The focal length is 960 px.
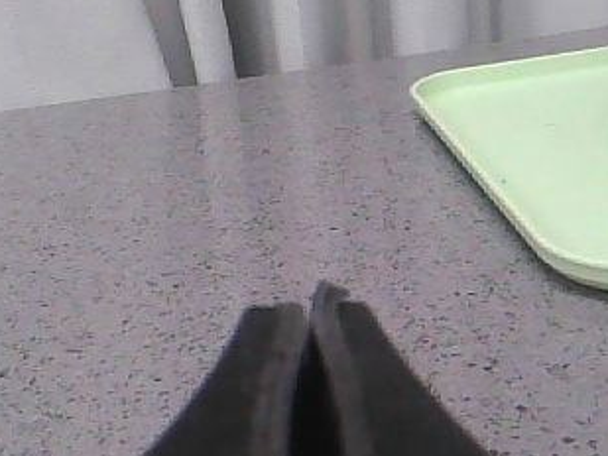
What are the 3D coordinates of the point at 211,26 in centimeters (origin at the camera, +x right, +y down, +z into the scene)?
(-6.2, -13.4, 63.4)

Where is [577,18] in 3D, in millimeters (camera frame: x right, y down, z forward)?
(193, -148, 672)

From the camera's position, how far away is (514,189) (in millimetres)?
417

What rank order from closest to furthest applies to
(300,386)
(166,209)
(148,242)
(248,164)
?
(300,386)
(148,242)
(166,209)
(248,164)

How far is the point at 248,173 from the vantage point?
0.480 m

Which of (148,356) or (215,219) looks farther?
(215,219)

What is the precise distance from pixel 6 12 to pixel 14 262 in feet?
0.859

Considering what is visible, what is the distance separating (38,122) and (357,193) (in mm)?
267

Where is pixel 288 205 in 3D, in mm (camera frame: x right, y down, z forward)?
(-7, -10, 434)

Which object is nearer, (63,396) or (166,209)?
(63,396)

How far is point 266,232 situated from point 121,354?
99 mm

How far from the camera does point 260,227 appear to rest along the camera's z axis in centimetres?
41.7

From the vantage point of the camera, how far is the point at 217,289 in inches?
14.47

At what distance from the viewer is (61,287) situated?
15.19 inches

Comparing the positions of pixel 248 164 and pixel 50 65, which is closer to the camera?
pixel 248 164

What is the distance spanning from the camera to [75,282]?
1.273 feet

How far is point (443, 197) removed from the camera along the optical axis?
0.421 meters

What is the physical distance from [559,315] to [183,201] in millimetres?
199

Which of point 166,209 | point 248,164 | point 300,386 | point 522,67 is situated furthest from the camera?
point 522,67

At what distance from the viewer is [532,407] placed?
27.6 centimetres

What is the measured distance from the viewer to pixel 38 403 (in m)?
0.310

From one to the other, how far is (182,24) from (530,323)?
401 mm

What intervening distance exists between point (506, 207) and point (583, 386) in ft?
0.345
